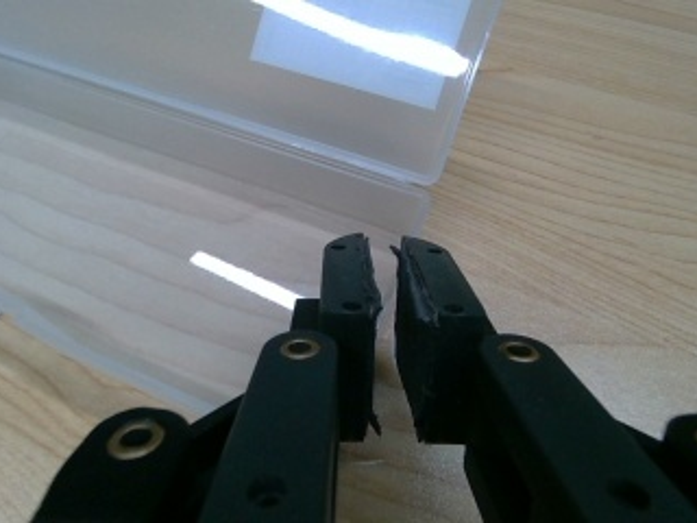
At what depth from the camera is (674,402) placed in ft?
0.38

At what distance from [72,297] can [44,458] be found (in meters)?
0.04

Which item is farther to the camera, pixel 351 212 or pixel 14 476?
pixel 351 212

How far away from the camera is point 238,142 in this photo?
0.14 m

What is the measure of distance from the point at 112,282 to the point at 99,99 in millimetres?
62

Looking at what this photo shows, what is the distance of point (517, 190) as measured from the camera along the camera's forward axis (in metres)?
0.15

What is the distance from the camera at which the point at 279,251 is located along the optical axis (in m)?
0.14

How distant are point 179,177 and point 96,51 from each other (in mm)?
45

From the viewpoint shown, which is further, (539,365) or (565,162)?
(565,162)

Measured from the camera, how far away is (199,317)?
4.89 inches

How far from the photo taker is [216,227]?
13.9cm

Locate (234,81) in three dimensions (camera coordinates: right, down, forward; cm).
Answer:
(-3.3, -5.2, 13.6)

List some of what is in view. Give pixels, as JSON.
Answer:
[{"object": "clear box", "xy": [99, 219]}]

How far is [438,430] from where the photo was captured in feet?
0.26

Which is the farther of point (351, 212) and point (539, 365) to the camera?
point (351, 212)

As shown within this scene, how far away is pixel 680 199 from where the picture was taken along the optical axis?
0.15 metres

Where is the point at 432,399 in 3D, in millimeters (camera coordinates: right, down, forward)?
(14, 23, 77)

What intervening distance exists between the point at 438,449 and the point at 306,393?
0.06 metres
